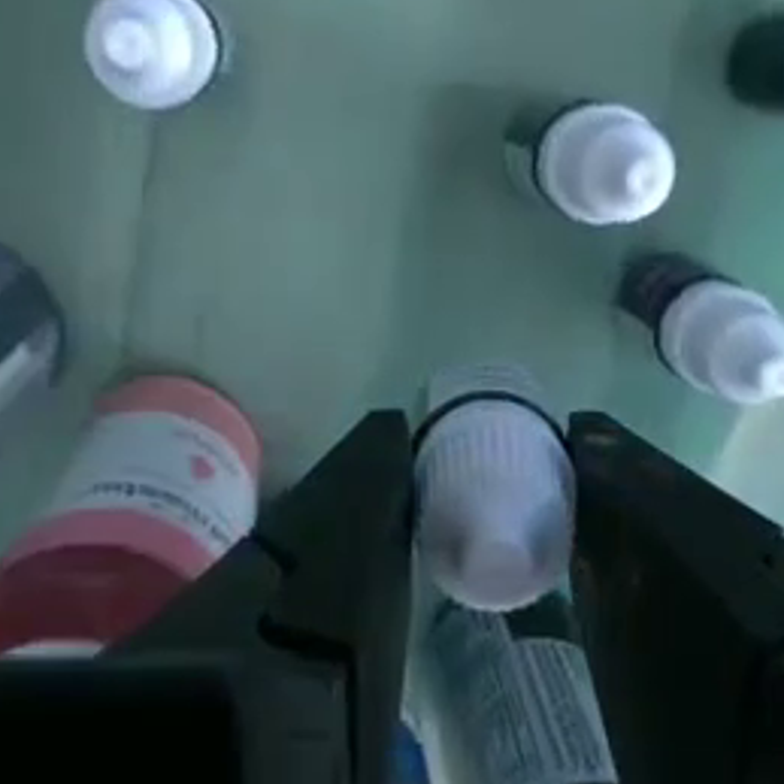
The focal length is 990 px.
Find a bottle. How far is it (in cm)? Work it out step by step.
Pixel: (724, 337)
Edges: (683, 381), (736, 282)
Size in the image = √((736 - 683)² + (381 - 282)²) = 112 px
Actual size ≈ 2.0 cm
Depth = focal length × actual size / size in the image = 990 × 2.0 / 112 = 17.7 cm
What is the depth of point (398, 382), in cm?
19.3
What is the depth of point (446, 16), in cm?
17.8
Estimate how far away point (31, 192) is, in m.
0.18
